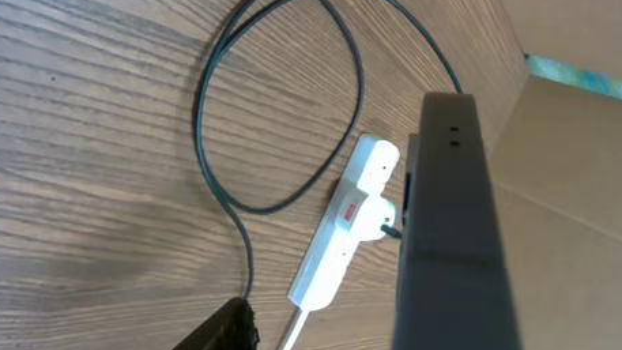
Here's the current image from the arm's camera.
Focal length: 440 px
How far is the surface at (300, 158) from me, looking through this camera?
43 centimeters
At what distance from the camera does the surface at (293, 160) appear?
42 centimeters
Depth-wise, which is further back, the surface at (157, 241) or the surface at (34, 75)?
the surface at (157, 241)
